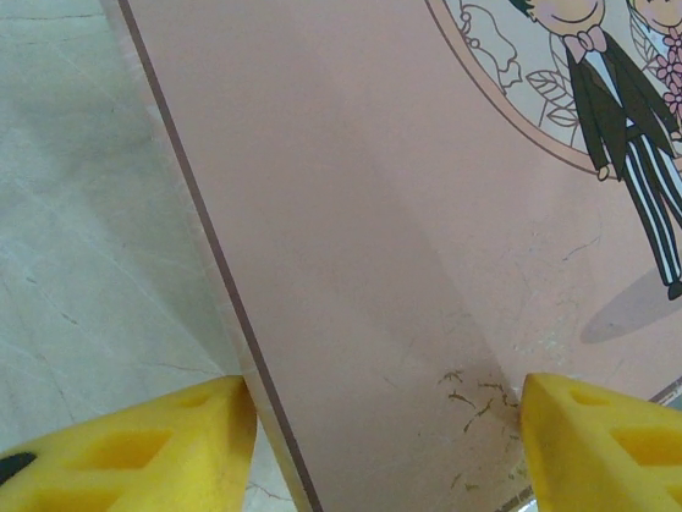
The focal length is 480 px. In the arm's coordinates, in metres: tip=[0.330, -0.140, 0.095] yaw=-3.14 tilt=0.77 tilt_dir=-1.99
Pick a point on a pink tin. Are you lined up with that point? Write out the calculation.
Pink tin: pixel (367, 231)
Where the gripper would land, going straight down: (388, 401)
Offset right in the image ≈ -0.007 m
Offset up in the image ≈ 0.032 m
Image right, in the arm's axes = (cos(yaw), sin(yaw)) = (cos(-3.14), sin(-3.14)) = (-1.000, -0.002)
Image up, in the arm's axes = (-sin(yaw), cos(yaw)) = (0.002, -1.000)
Move = offset right × image right + offset up × image up = -0.007 × (-1.000, -0.002) + 0.032 × (0.002, -1.000) = (0.007, -0.032) m
Target = tip + move = (0.330, -0.140) + (0.007, -0.032) = (0.337, -0.172) m
Distance to move = √(0.007² + (-0.032)²) = 0.033 m
Lined up (within 0.02 m)? 0.033 ≥ 0.02, so no
